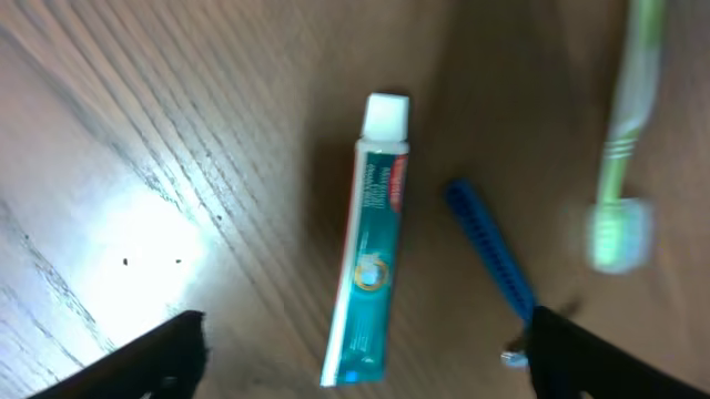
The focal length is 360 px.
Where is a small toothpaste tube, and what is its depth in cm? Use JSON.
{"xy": [353, 365], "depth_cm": 18.2}
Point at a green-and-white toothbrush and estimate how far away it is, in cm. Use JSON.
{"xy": [619, 221], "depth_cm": 18.3}
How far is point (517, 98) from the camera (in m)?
0.172
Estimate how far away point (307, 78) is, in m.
0.156
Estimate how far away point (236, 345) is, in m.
0.180
